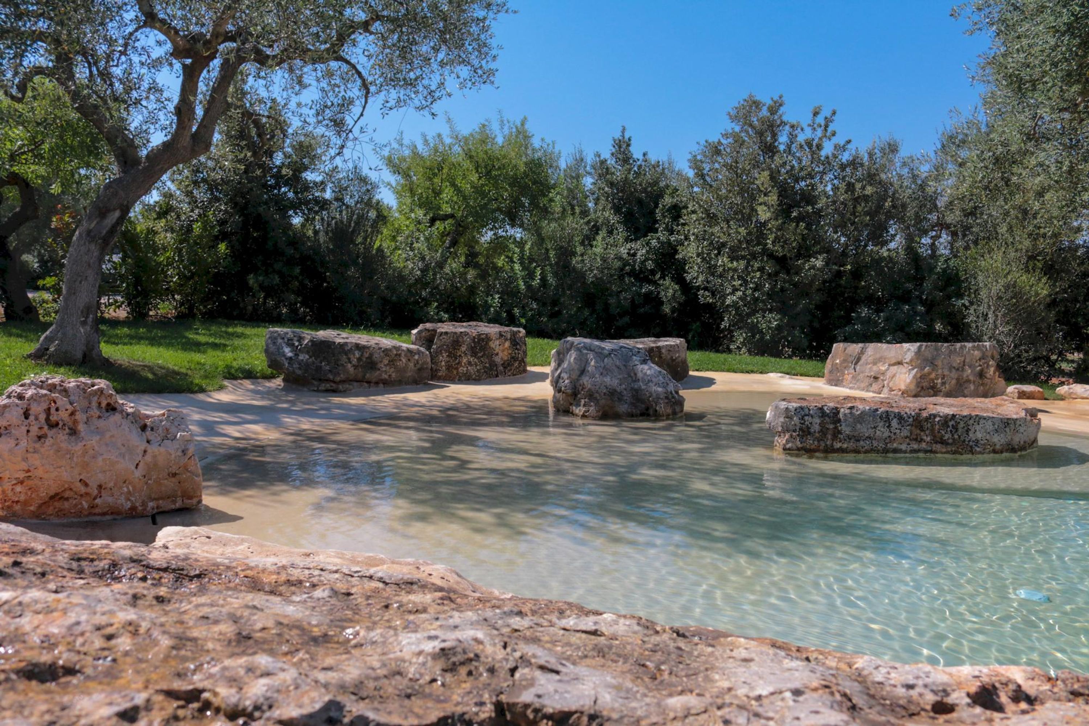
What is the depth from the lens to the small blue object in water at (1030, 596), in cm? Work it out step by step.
Edges: (1015, 592), (1049, 598)
Real span across the view ≈ 20.0 cm
Span in pixels = √((1049 − 1015)² + (598 − 592)²) = 35 px
Focal length ≈ 760 px
Distance from the camera = focal length × real span ÷ span in pixels = 760 × 20.0 ÷ 35 = 434.3 cm
